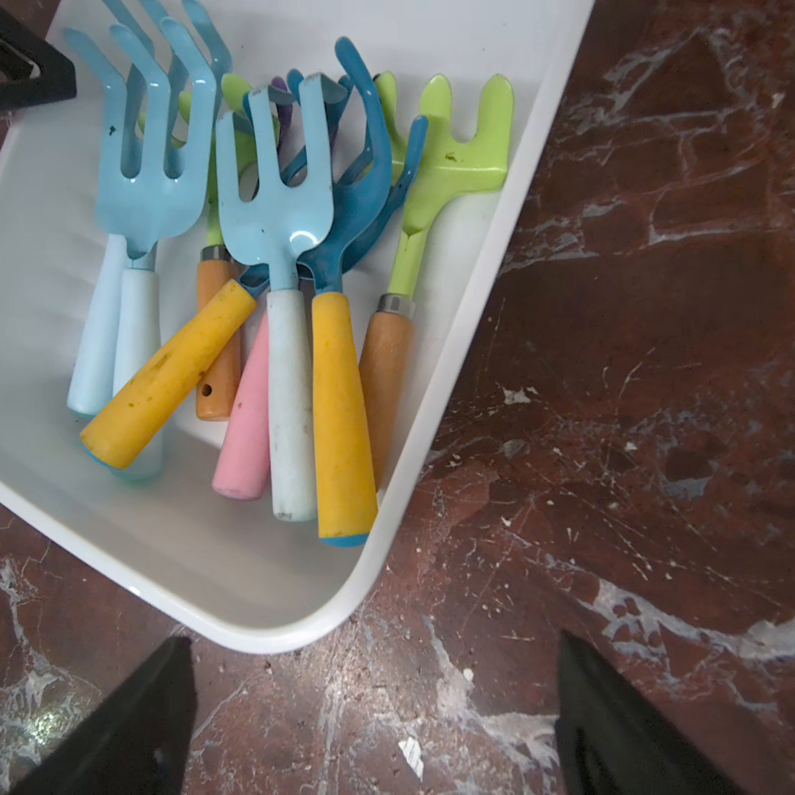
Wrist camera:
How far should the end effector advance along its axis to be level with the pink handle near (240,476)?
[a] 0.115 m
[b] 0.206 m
a
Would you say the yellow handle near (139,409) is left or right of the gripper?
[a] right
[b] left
b
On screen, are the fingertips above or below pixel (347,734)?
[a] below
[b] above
b
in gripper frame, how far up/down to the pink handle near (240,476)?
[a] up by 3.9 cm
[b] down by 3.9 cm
b
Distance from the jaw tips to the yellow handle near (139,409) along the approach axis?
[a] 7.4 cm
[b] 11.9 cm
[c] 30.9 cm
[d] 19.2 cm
b
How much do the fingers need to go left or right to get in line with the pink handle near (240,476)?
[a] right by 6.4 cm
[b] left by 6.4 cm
b
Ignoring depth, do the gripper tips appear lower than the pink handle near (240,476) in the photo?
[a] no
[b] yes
b
